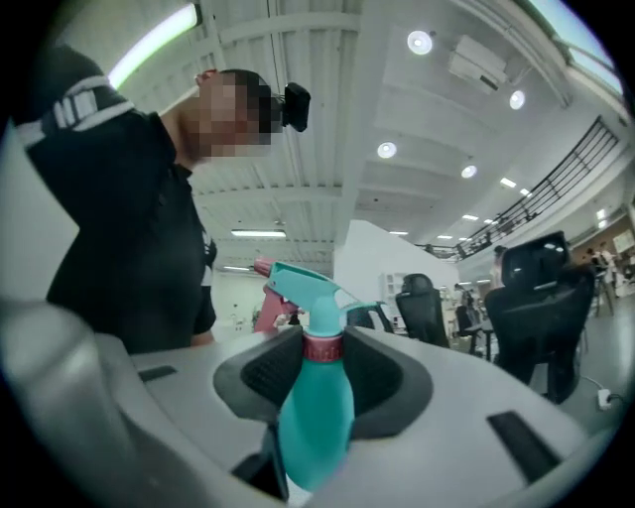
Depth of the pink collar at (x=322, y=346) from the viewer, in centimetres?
About 8.6 centimetres.
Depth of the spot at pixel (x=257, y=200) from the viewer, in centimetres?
About 224.6 centimetres.
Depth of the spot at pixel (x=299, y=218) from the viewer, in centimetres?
About 300.0 centimetres.
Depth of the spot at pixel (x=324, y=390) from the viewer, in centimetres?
About 7.8 centimetres.
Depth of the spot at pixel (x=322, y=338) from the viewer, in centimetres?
About 9.0 centimetres.
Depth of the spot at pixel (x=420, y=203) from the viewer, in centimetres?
About 485.0 centimetres.
